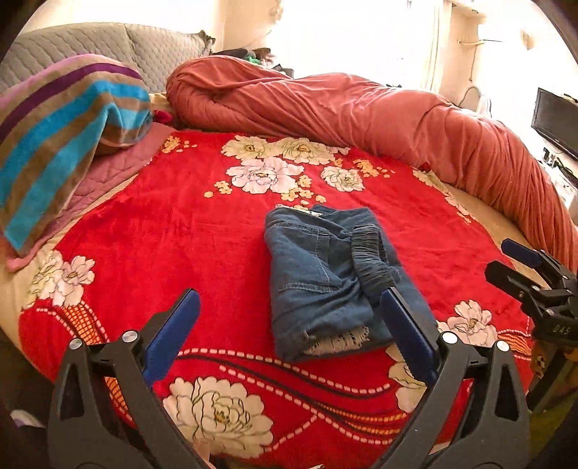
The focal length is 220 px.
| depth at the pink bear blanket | No pink bear blanket in this image |
| pink quilt pixel | x=361, y=108 |
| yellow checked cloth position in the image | Not found |
